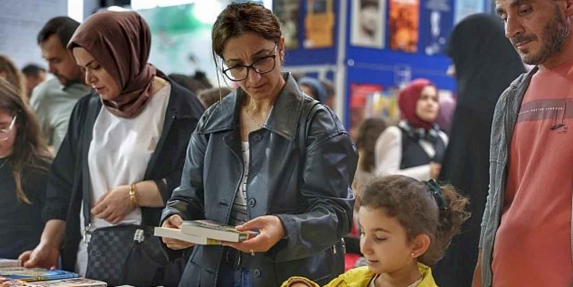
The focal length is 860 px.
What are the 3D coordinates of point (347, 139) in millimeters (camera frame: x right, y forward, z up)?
(180, 2520, 11)

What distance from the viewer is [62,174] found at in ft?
11.6

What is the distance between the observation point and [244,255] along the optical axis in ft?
8.42

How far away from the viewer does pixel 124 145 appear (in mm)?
3250

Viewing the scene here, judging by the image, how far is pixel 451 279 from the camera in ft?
11.1

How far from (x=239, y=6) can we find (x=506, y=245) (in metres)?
1.02

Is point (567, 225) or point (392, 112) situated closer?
point (567, 225)

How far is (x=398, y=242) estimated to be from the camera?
2305 mm

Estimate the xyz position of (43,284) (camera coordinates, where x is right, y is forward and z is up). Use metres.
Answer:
(-0.81, 2.85, -0.47)

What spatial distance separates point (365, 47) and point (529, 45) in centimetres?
519

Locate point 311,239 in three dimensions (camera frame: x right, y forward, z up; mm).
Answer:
(72, 2441, -274)

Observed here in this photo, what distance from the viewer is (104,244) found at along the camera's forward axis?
320 cm

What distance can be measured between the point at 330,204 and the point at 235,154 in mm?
354

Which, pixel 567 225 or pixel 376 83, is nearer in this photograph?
pixel 567 225

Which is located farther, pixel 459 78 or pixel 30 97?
pixel 30 97

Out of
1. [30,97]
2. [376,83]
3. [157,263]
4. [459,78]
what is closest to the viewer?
[157,263]

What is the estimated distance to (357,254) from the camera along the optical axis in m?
3.99

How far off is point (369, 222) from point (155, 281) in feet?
3.57

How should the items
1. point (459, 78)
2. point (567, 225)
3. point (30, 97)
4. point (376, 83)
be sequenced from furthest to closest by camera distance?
1. point (376, 83)
2. point (30, 97)
3. point (459, 78)
4. point (567, 225)

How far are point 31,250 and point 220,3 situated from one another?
2.26m

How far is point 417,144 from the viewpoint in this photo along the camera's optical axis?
5898mm

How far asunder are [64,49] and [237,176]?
2021mm

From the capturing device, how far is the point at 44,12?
16.2ft
